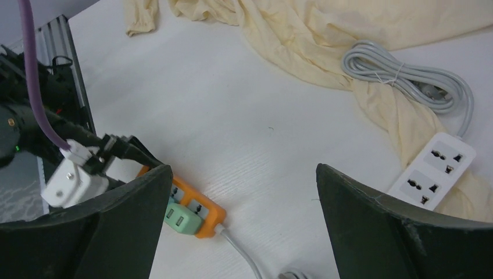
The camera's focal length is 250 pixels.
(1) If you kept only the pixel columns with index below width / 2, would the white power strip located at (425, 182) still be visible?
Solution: no
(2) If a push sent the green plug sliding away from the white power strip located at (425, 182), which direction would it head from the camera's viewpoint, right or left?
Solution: left
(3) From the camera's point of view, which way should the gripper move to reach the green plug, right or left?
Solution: left
